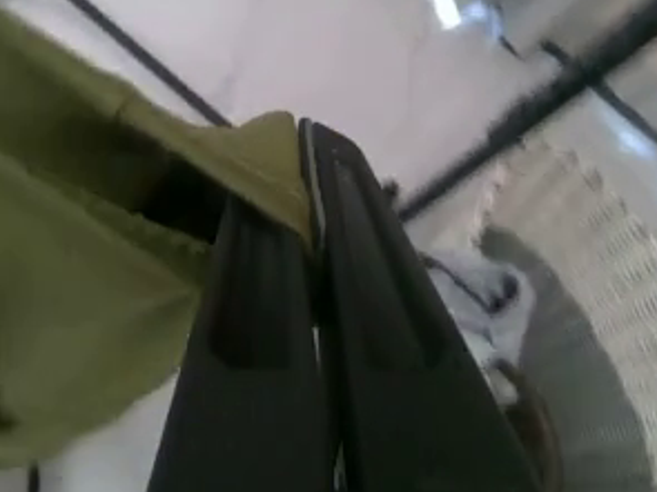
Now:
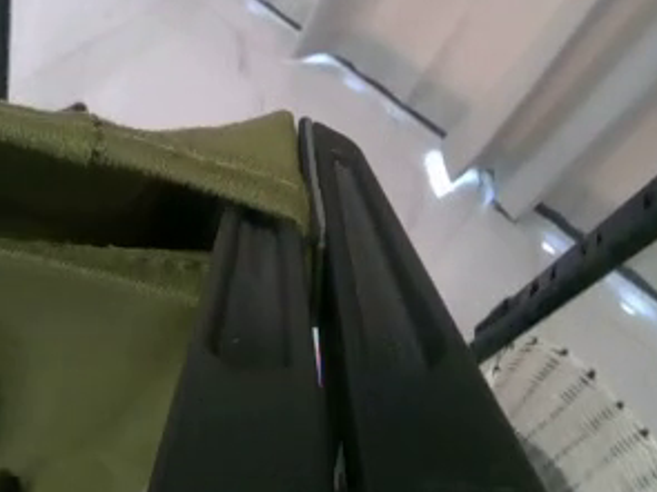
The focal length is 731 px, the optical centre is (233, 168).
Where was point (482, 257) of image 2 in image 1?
[486, 91]
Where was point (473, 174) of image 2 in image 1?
[481, 8]
